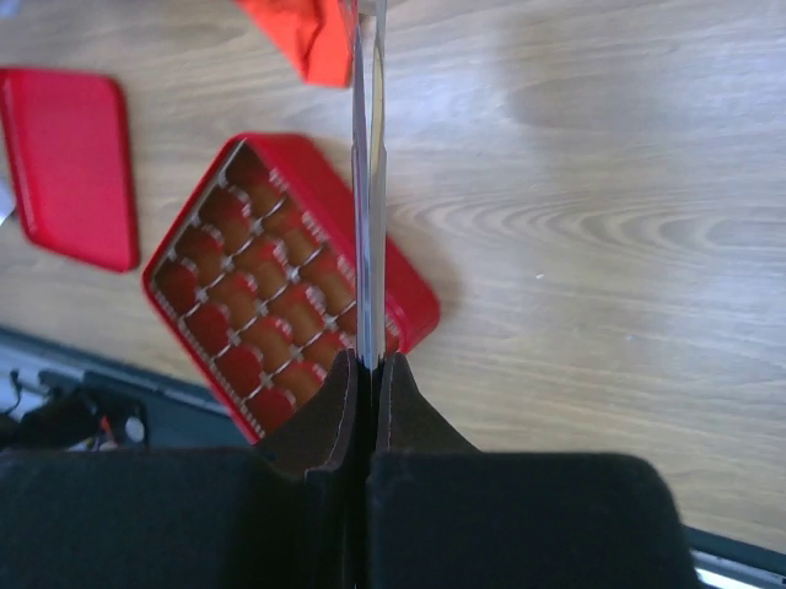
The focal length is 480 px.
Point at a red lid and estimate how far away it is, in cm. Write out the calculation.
Pixel: (64, 117)
Edges: (59, 72), (75, 256)
Size in pixels = √((75 − 59)² + (256 − 72)²) = 185 px
Physical size ≈ 18.6 cm
Distance from the camera = focal length × physical size / size in pixels = 480 × 18.6 / 185 = 48.3 cm
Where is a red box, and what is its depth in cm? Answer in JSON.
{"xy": [249, 275], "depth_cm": 38.1}
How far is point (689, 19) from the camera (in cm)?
23.7
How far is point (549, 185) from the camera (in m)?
0.289
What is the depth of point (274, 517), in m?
0.043
